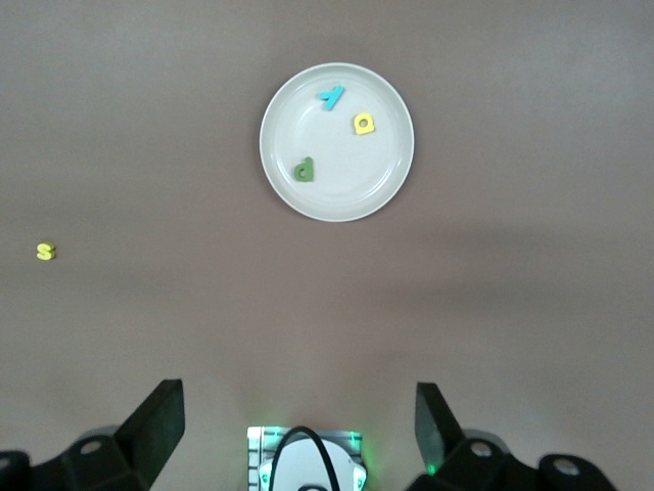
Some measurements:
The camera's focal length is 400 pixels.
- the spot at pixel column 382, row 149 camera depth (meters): 0.53
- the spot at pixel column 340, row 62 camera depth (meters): 0.48
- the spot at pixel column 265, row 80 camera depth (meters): 0.51
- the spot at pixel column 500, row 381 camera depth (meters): 0.65
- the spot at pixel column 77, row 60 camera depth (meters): 0.50
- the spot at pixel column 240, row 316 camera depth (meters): 0.61
